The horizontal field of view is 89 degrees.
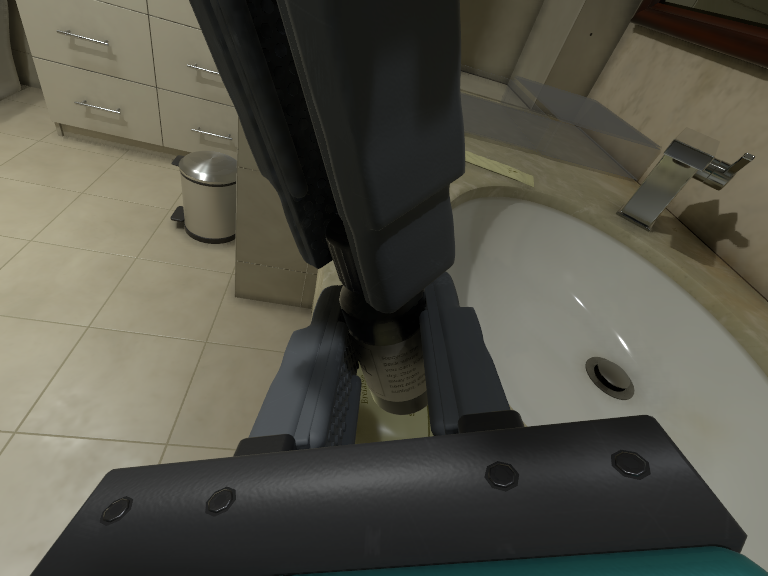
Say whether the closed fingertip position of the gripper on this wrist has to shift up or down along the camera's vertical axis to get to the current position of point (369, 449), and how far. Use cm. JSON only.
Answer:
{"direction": "down", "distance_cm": 1.8}

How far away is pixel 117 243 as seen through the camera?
1357mm

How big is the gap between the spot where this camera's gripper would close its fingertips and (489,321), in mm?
381

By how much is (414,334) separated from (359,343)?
19 mm

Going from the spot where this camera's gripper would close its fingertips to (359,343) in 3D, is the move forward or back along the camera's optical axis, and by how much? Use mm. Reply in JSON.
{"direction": "back", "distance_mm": 22}

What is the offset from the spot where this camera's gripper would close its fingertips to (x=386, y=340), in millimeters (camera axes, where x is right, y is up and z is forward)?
(-2, -9, -28)

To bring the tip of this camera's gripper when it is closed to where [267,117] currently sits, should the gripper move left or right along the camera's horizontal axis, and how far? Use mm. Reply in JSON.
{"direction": "left", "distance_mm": 30}

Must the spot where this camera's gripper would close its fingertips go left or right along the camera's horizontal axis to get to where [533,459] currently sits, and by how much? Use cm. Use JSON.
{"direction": "right", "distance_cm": 2.0}

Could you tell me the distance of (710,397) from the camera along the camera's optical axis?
1.465 feet

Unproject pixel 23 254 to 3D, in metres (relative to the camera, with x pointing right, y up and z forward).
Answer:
(-1.134, 0.105, 1.220)

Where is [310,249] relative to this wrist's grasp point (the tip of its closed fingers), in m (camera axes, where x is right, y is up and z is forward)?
(-0.025, 0.020, -0.035)

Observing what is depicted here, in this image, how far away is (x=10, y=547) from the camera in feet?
2.398

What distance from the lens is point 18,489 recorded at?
796 millimetres

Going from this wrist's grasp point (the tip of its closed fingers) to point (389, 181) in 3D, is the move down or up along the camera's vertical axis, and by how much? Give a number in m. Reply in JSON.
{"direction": "up", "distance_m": 0.029}

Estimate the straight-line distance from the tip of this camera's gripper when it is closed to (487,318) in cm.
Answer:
38.2

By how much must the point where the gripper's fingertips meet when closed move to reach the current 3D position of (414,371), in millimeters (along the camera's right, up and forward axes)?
(9, -22, -14)

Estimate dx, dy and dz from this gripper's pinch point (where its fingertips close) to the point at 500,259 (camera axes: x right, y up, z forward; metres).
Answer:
(0.172, 0.051, 0.429)

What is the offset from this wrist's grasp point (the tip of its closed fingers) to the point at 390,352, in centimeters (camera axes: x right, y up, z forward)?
(0.0, -1.3, -2.4)

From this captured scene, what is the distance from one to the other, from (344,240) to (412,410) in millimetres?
82

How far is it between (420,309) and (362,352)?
0.086ft
